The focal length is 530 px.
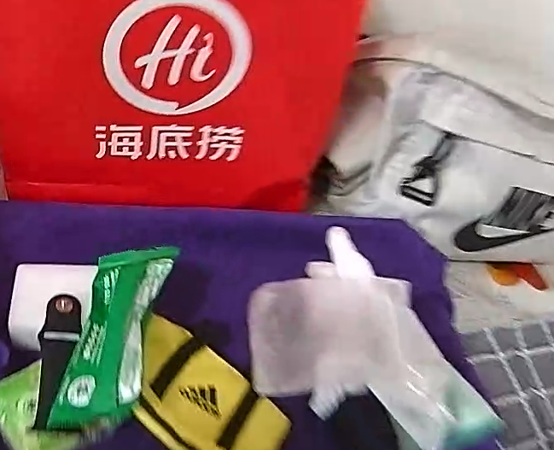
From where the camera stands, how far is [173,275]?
1.199 feet

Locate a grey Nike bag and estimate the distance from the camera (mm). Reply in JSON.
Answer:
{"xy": [492, 167], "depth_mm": 411}

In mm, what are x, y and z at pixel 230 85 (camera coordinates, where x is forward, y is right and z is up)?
(320, -26, 87)

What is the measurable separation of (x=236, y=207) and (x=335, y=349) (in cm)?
13.6

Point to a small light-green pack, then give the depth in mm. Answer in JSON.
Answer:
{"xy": [22, 415], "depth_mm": 237}

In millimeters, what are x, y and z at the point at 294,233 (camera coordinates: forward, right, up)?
(401, 14, -6)

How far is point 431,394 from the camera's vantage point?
304 mm

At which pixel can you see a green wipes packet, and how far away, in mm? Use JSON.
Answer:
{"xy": [112, 338], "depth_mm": 265}

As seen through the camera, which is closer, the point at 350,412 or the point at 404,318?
the point at 350,412

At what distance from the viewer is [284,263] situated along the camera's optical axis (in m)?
0.399

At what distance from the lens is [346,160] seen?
41.8 centimetres

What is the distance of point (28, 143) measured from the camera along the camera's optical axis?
0.313 metres

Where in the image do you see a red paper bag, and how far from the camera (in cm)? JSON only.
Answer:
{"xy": [176, 39], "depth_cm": 28.8}

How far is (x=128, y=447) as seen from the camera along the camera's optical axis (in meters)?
0.268

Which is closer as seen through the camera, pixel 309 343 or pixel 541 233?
pixel 309 343

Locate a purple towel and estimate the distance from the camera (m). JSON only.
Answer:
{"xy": [261, 253], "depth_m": 0.395}

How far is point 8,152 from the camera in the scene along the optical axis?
12.39 inches

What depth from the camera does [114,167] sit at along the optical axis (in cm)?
34.3

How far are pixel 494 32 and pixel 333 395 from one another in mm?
406

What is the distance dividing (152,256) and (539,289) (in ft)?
1.293

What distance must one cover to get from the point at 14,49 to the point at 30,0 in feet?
0.110

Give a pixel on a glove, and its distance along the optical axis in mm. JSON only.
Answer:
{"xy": [338, 330], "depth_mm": 327}

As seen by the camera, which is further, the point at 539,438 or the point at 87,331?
the point at 539,438
